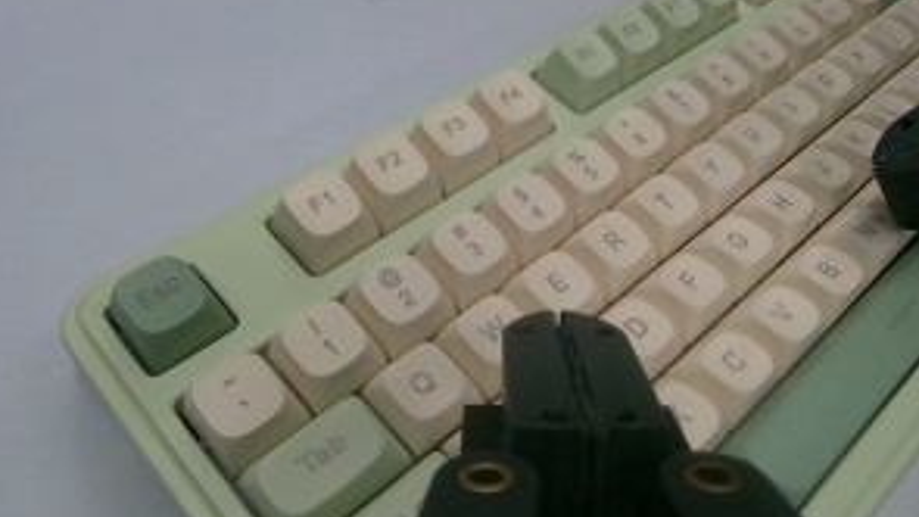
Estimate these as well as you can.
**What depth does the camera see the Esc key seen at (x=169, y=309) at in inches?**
Maybe 5.1 inches.

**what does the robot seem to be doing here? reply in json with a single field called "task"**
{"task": "reaching over a keyboard, possibly to press a key"}

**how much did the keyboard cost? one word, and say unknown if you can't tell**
unknown

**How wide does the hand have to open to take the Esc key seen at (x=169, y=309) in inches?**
About 0.8 inches, judging by the image.

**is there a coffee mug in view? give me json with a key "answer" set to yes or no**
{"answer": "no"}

